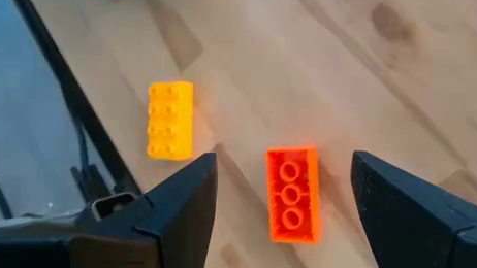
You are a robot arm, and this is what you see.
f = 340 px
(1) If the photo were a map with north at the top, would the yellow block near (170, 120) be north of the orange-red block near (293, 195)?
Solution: Yes.
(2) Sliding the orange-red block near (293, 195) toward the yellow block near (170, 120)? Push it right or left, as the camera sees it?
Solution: Left.
